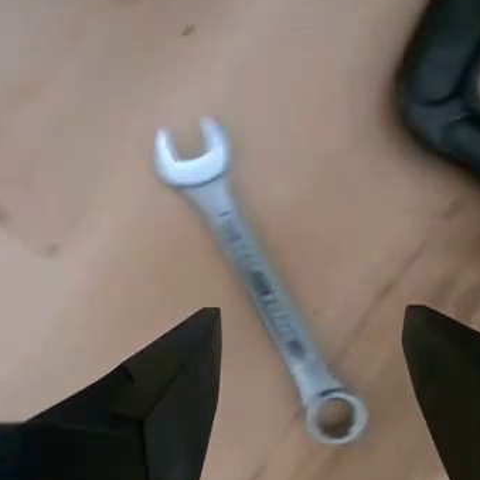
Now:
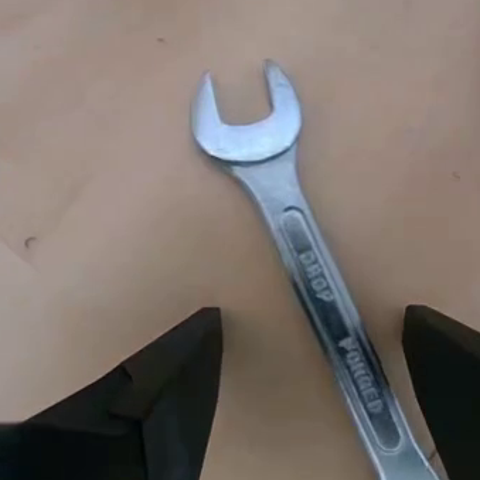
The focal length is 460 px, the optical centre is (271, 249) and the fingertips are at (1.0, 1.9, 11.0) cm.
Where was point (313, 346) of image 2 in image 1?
[245, 302]
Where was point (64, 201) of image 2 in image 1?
[73, 220]
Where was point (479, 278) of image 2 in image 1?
[354, 247]
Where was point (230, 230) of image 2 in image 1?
[185, 231]
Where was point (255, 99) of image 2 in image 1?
[196, 142]
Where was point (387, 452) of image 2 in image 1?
[299, 363]
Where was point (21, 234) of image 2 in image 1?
[46, 244]
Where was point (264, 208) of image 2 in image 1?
[206, 216]
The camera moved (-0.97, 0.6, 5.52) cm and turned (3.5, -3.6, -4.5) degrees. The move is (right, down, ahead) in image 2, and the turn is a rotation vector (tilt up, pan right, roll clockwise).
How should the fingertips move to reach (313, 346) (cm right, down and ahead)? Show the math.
Match in image 1: (245, 302)
Lens distortion: small
Without the rotation = (245, 302) rotated by (-3.5, 3.6, 4.5) degrees = (269, 329)
Shift in x = 269 - 313 = -44 px
Pixels from centre = 269 - 271 = -2 px
Depth = (focal length · move right - pixels from centre · move ahead) / shift = (460 · (-0.97) - (-2) · 5.52) / (-44) = (-446.2 - (-11.04)) / (-44) = -435.16 / (-44) = 9.9 cm
Right of the camera = (x - centre x) · depth / focal length = (313 - 271) · 9.9 / 460 = 0.9 cm
Down from the camera = (y - centre y) · depth / focal length = (346 - 249) · 9.9 / 460 = 2.1 cm
From the fingertips = (right, down, depth) - fingertips = (0.9, 2.1, 9.9) - (1.0, 1.9, 11.0) = (-0.1, 0.2, -1.1) cm
Between the fingers? yes
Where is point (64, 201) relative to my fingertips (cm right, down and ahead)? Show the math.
Match in image 1: (73, 220)
Lens distortion: small
Without the rotation = (73, 220) rotated by (-3.5, 3.6, 4.5) degrees = (109, 235)
Shift in x = 109 - 64 = 45 px
Pixels from centre = 109 - 271 = -162 px
Depth = (focal length · move right - pixels from centre · move ahead) / shift = (460 · (-0.97) - (-162) · 5.52) / 45 = (-446.2 - (-894.24)) / 45 = 448.04 / 45 = 10.0 cm
Right of the camera = (x - centre x) · depth / focal length = (64 - 271) · 10.0 / 460 = -4.5 cm
Down from the camera = (y - centre y) · depth / focal length = (201 - 249) · 10.0 / 460 = -1.0 cm
From the fingertips = (right, down, depth) - fingertips = (-4.5, -1.0, 10.0) - (1.0, 1.9, 11.0) = (-5.5, -2.9, -1.0) cm
Between the fingers? no
